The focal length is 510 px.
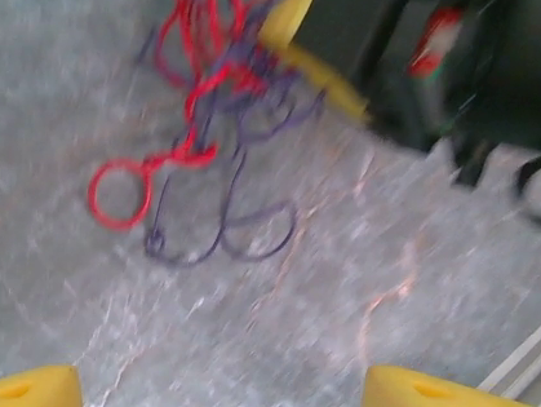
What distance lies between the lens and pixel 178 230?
0.235 meters

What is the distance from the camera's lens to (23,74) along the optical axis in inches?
8.26

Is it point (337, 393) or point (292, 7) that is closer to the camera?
point (292, 7)

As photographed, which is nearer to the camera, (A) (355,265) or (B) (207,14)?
(B) (207,14)

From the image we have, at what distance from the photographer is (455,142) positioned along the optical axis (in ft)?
0.650

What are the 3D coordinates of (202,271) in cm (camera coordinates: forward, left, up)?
(23.7, 3.2, -3.2)

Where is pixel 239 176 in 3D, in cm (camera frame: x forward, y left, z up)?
(26.2, 1.6, 1.4)

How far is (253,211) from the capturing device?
262 millimetres

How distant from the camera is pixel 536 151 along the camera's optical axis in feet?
0.584

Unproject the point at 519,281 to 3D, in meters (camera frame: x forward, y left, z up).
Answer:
(0.375, -0.174, -0.054)

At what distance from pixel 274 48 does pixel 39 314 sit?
0.148 m

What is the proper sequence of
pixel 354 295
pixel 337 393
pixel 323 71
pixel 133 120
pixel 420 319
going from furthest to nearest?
pixel 420 319, pixel 354 295, pixel 337 393, pixel 133 120, pixel 323 71

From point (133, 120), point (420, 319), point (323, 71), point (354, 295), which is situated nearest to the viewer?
point (323, 71)

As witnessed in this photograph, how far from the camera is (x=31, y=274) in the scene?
0.637ft

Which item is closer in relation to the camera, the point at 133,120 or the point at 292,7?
the point at 292,7

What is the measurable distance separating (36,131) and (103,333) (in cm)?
9.1

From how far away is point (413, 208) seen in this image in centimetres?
33.1

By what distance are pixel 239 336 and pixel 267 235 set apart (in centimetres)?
5.3

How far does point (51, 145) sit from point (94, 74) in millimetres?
42

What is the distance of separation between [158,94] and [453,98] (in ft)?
0.452

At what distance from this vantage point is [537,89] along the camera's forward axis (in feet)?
0.536

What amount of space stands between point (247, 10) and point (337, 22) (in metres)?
0.111

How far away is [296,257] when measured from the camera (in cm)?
27.0
